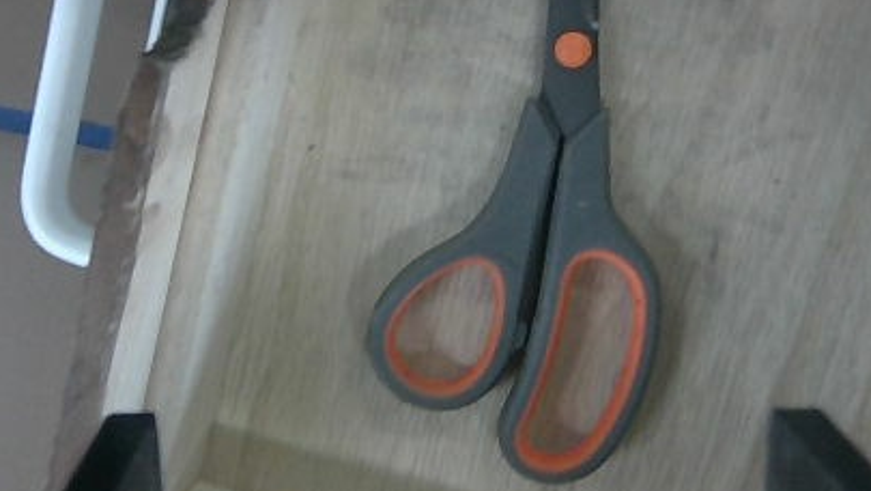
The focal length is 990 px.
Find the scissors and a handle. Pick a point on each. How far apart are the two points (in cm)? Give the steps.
Scissors: at (543, 285), depth ≈ 26.3 cm
Handle: at (573, 401), depth ≈ 26.8 cm
Difference across the image ≈ 3.3 cm
Depth difference = 26.8 - 26.3 = 0.5 cm
Straight-line distance = sqrt(difference across the image^2 + depth difference^2) = sqrt(3.3^2 + 0.5^2) = 3.3 cm
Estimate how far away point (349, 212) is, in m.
0.278
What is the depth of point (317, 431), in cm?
28.6
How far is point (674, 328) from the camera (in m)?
0.271
